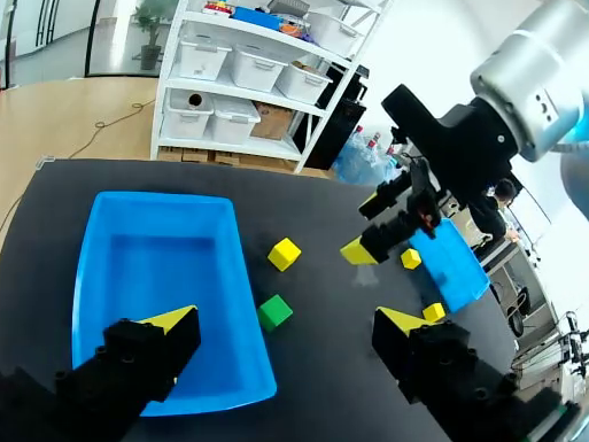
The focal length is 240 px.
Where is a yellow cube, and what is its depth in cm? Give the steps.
Position in the image: (286, 251)
Edge pixels: (273, 264), (294, 243)
Span in the image = √((294 − 273)² + (264 − 243)²) = 30 px
True span ≈ 4.2 cm
Distance from the camera = focal length × true span ÷ span in the image = 240 × 4.2 ÷ 30 = 33.6 cm
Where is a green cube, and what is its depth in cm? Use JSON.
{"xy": [272, 311], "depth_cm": 26.8}
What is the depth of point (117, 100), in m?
1.636
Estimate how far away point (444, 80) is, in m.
2.014
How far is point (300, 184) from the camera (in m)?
0.511
